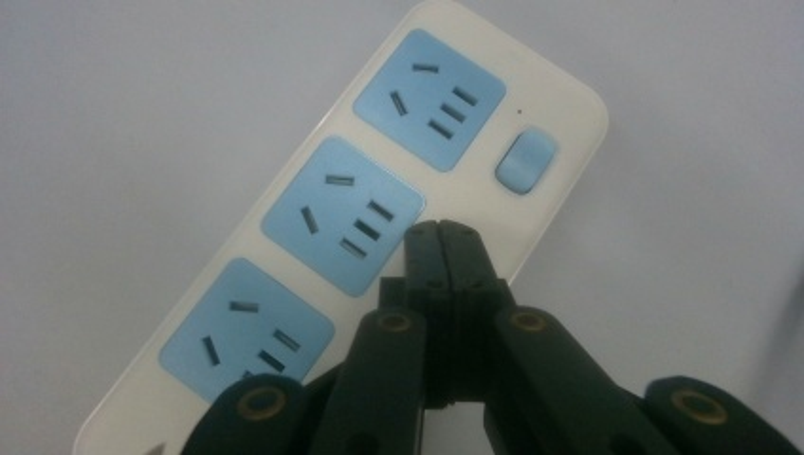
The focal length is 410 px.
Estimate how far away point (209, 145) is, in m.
0.145
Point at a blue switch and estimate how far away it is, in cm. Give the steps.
Pixel: (531, 152)
Edge pixels: (509, 187), (545, 133)
Size in the image = sqrt((545 - 509)**2 + (187 - 133)**2) = 65 px
Real size ~ 1.8 cm
Distance from the camera = focal length * real size / size in the image = 410 * 1.8 / 65 = 11.4 cm
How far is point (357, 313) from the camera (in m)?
0.103
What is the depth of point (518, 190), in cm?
10.8
